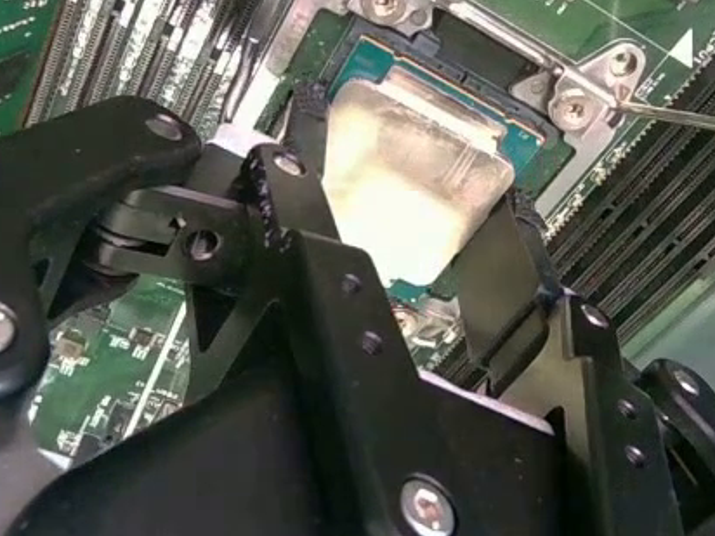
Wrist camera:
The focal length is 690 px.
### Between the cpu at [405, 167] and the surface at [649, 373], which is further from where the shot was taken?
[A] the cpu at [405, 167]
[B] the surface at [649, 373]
[A]

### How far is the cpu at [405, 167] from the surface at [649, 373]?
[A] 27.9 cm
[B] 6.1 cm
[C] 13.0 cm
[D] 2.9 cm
[B]

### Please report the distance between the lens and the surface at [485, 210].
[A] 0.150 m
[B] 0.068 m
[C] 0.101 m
[A]

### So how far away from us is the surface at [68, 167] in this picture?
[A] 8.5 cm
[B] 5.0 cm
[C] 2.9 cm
[A]

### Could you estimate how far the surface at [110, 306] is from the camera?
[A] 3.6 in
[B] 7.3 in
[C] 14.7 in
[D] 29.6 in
[B]

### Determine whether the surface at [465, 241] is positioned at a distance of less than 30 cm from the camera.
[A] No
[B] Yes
[B]

